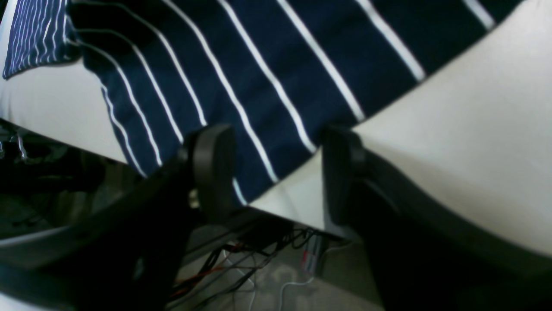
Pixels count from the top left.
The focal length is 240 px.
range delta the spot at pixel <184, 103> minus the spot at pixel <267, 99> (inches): 1.3
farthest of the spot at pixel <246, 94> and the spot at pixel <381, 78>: spot at pixel <246, 94>
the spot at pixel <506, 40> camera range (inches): 3.1
